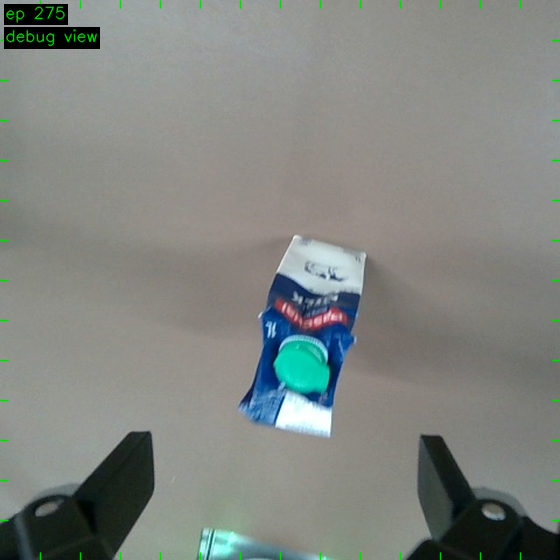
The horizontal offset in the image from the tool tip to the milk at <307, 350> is 0.4 cm right.
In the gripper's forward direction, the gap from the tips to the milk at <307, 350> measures 10.4 cm.
